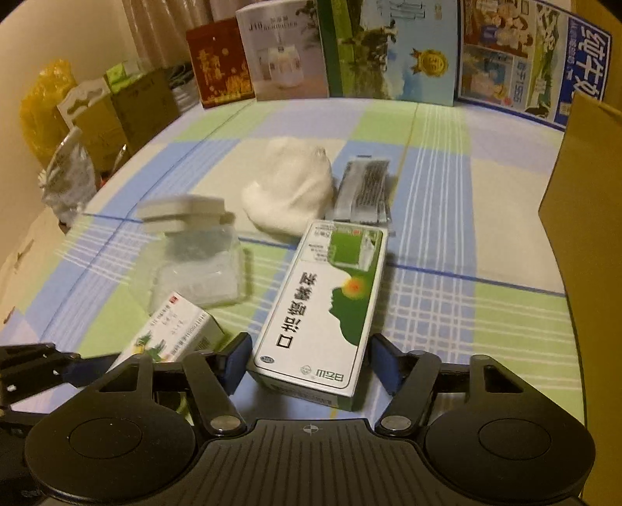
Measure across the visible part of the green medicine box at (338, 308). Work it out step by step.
Actual size: about 5.4 cm
Edges: (277, 294), (373, 317)
Size in pixels = sqrt((373 - 277)^2 + (317 - 294)^2) = 99 px
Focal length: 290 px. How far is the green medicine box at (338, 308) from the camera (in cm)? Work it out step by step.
Depth = focal length * actual size / size in pixels = 290 * 5.4 / 99 = 15.8 cm
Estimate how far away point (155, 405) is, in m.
0.058
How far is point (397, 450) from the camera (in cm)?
4.8
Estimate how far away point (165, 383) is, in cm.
8.2
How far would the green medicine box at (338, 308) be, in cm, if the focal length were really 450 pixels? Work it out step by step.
Depth = focal length * actual size / size in pixels = 450 * 5.4 / 99 = 24.5 cm
